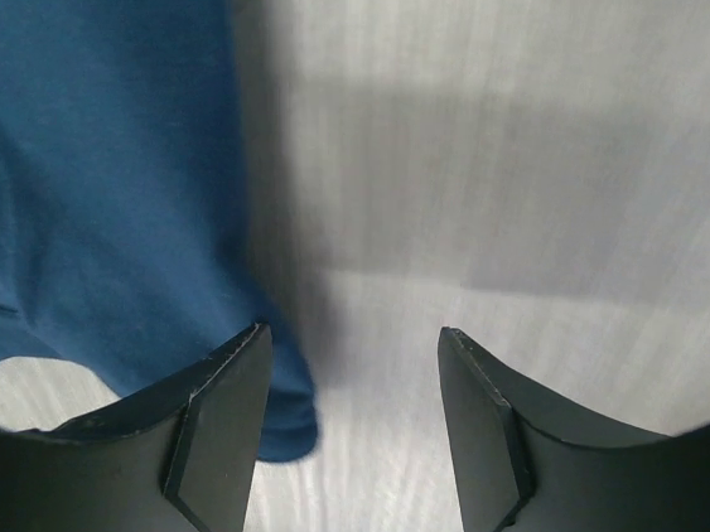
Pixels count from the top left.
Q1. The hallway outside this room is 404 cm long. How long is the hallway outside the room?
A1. 404 cm

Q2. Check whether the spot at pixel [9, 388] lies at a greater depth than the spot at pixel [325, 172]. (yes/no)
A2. yes

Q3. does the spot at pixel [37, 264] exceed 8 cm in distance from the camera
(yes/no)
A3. yes

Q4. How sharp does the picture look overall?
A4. Rather soft and a bit blurry.

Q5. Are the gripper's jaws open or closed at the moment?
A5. The jaws are open, with a clear gap between them.

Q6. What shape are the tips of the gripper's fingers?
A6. The fingers taper to narrow, slightly rounded tips.

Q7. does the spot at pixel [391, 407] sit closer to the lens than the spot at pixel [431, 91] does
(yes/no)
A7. no

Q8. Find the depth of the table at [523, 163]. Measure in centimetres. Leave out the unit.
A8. 13.7

